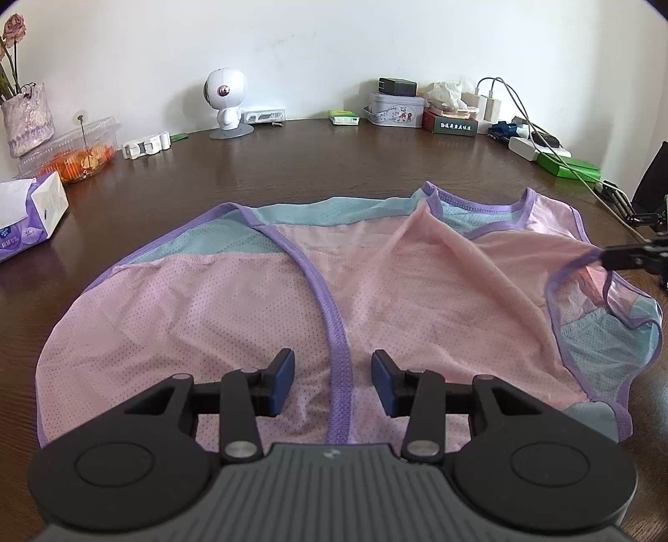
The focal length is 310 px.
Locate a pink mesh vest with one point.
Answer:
(234, 309)

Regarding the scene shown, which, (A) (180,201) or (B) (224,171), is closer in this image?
(A) (180,201)

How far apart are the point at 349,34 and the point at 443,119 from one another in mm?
259

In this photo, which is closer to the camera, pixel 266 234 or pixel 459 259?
pixel 459 259

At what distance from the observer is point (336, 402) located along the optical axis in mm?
149

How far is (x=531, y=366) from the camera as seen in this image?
16.1 centimetres

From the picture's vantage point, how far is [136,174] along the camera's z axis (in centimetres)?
40.0

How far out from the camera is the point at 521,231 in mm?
244

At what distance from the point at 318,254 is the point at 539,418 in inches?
7.69

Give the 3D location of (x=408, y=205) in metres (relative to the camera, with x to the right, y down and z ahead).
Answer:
(0.073, -0.072, 0.286)

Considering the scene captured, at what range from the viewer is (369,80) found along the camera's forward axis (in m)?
0.552

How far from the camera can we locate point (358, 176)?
0.359m

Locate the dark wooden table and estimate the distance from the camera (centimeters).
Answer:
[334, 159], 40.4 centimeters

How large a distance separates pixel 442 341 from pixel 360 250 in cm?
9.8

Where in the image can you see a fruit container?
(75, 154)

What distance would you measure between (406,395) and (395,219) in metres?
0.200

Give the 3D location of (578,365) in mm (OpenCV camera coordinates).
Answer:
(171, 58, 160)

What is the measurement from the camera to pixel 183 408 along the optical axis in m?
0.075

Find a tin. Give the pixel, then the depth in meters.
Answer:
(395,111), 0.530 meters

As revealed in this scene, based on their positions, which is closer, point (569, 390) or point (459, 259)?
point (569, 390)

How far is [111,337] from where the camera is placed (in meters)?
0.174
